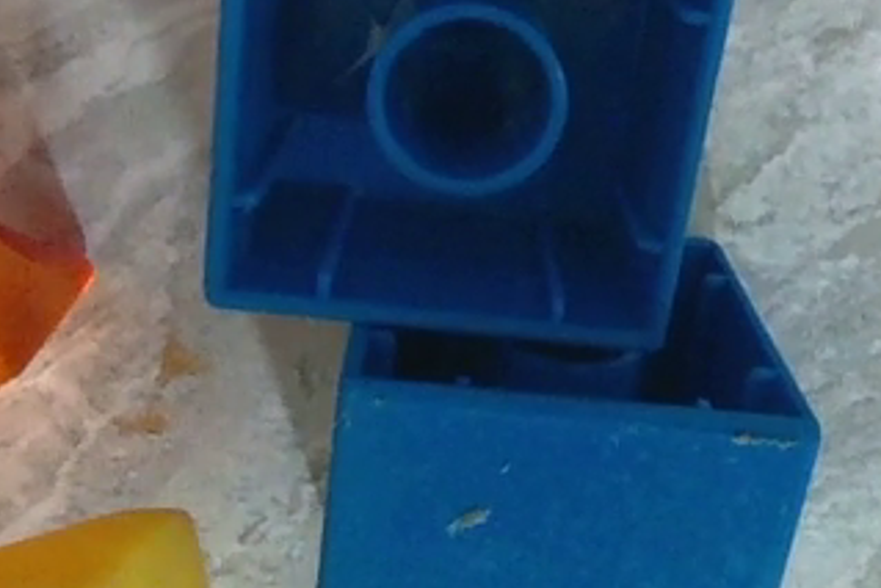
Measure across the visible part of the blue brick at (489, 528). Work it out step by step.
Physical span ≈ 3.1 cm
Edge pixels: (327, 512), (788, 560)
Span in pixels = √((788 - 327)² + (560 - 512)²) = 463 px
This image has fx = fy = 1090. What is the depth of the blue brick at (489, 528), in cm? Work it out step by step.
Distance = focal length × physical span / span in pixels = 1090 × 3.1 / 463 = 7.3 cm
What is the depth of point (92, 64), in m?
0.090
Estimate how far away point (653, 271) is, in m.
0.077
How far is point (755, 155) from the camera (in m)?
0.098
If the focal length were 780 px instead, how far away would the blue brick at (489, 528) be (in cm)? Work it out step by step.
Distance = focal length × physical span / span in pixels = 780 × 3.1 / 463 = 5.2 cm
